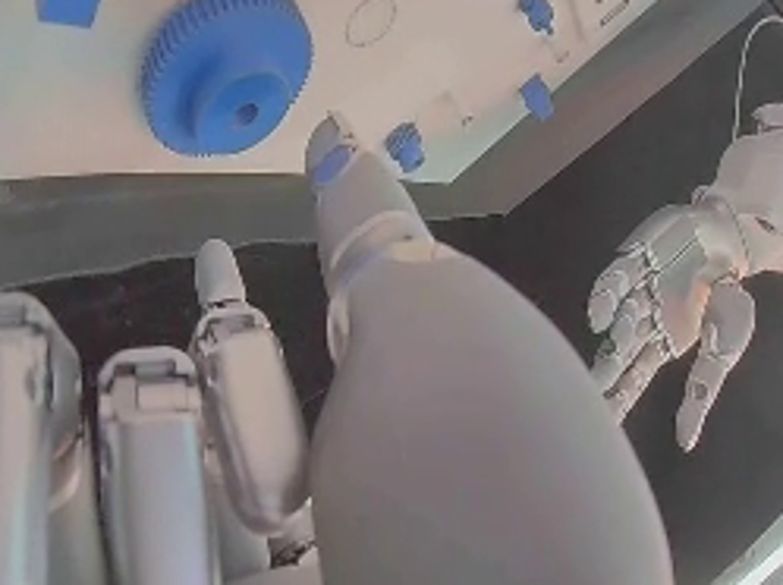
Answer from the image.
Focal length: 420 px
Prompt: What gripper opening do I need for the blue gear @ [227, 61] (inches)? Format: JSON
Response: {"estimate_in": 2}

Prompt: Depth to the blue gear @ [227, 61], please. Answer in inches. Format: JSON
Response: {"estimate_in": 5}

